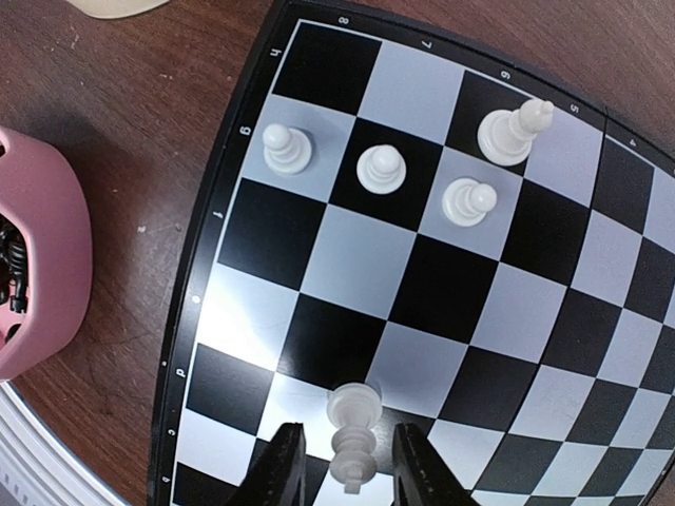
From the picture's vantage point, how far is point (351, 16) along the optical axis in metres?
0.114

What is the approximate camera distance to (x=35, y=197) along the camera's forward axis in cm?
10.4

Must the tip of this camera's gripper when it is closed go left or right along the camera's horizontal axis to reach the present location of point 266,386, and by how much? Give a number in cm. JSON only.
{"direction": "left", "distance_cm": 3.0}

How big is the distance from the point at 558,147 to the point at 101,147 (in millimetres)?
196

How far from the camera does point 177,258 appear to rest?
0.457 feet

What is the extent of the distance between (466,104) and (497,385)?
10.4cm

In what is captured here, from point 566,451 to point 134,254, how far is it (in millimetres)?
213

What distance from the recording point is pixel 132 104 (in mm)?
136

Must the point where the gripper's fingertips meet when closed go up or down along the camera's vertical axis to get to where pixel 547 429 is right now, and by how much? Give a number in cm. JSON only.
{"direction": "down", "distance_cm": 2.1}

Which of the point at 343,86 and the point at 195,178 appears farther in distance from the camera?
the point at 195,178

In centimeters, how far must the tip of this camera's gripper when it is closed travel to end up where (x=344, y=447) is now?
0.4

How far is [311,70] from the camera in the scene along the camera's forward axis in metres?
0.116

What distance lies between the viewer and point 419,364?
0.397 ft

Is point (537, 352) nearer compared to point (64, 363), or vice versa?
point (537, 352)

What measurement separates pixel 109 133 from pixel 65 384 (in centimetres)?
13.7

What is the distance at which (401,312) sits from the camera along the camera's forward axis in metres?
0.120

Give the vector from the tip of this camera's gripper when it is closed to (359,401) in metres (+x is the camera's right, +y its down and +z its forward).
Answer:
(0.004, -0.004, 0.021)

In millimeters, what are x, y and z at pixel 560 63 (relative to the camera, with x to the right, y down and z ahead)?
(99, -84, 126)

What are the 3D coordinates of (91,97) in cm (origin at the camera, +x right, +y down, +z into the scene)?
(-12.5, -7.6, 13.6)

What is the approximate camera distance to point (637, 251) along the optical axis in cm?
11.5

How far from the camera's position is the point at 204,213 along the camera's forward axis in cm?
12.0

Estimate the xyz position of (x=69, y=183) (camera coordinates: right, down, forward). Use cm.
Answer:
(-12.6, -3.0, 13.0)

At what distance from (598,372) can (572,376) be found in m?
0.015

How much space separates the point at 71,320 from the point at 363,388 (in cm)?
13.5

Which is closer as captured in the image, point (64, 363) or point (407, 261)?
point (407, 261)
